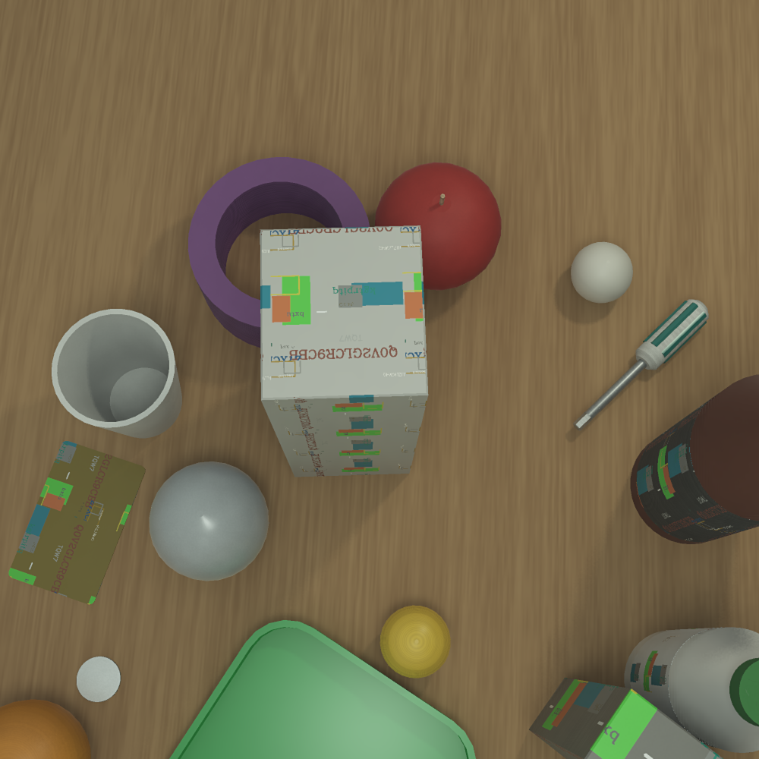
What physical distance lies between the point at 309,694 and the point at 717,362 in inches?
12.56

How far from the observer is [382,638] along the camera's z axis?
59.1 centimetres

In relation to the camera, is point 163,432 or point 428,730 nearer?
point 428,730

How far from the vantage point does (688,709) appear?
502 millimetres

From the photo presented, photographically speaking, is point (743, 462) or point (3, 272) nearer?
point (743, 462)

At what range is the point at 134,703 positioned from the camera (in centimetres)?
60.7

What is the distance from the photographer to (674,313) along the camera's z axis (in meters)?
0.653

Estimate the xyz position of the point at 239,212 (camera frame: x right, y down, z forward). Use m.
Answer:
(-0.086, -0.102, 0.651)

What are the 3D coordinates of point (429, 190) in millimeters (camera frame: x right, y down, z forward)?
(29, -109, 610)

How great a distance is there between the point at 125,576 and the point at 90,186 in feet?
0.821

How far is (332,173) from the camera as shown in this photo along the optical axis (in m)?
0.635

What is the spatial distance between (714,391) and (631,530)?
103mm

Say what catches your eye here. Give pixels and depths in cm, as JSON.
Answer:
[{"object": "box", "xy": [344, 347], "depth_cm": 44.2}, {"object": "cup", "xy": [118, 373], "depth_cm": 64.4}]

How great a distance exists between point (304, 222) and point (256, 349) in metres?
0.089

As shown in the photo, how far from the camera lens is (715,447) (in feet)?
1.622

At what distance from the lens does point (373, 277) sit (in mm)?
450

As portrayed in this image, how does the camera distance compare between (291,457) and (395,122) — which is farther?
(395,122)

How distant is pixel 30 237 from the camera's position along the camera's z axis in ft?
2.213
